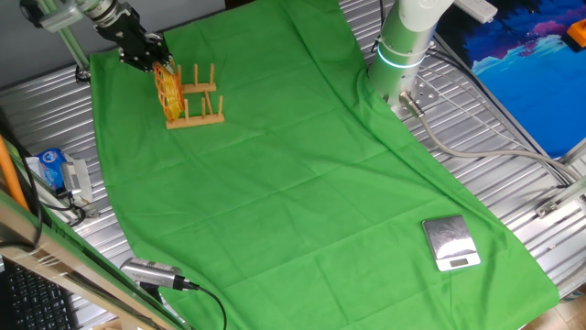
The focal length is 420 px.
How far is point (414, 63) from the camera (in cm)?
107.8
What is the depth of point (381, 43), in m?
1.071
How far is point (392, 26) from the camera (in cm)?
99.6
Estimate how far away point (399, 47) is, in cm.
102.4
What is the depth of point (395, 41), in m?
1.019
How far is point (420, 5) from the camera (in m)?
0.900
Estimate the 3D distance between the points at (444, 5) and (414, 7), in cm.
6.3
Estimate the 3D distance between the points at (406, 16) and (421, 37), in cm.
8.0
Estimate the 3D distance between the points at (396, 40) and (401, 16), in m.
0.076
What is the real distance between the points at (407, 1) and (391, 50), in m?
0.165
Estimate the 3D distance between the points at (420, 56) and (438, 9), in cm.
16.4
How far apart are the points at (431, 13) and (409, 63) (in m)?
0.167
